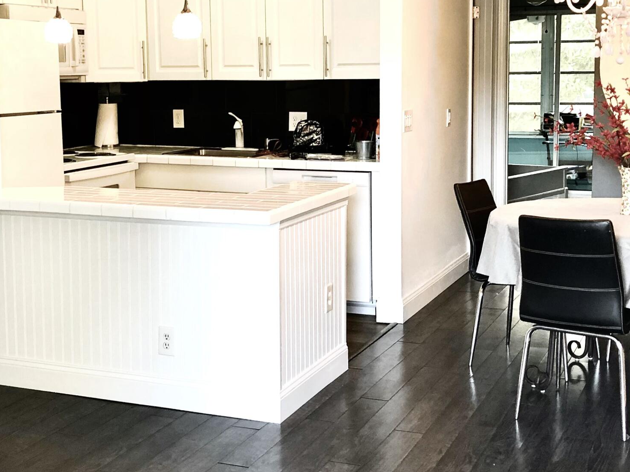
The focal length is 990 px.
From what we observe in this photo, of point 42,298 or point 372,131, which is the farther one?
point 372,131

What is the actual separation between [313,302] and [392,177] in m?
1.39

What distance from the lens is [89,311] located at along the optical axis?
14.7 feet

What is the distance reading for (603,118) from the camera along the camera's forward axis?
20.0 ft

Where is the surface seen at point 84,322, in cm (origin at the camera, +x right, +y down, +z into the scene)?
(-105, 39, 451)

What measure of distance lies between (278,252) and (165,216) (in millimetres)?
505

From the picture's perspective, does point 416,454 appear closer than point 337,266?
Yes

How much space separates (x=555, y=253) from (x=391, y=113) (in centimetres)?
178

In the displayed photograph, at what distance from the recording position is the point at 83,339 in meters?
4.52

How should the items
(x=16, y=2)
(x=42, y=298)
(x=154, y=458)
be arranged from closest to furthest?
1. (x=154, y=458)
2. (x=42, y=298)
3. (x=16, y=2)

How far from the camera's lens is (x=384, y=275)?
588cm

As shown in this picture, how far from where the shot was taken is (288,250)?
425cm

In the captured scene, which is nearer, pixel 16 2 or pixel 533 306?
pixel 533 306

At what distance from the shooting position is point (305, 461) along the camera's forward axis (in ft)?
12.5

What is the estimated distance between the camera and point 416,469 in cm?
375

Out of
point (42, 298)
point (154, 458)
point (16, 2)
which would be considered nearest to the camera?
point (154, 458)

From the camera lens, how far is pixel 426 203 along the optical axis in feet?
20.7

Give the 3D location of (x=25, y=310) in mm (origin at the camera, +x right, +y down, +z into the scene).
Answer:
(-1354, 347, 4636)

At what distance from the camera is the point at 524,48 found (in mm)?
7278

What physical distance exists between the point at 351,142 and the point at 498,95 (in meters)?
1.39

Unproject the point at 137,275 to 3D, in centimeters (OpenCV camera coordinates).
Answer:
(-78, 17, 436)

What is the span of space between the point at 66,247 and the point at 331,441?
4.88 feet

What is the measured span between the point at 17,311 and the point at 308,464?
1705mm
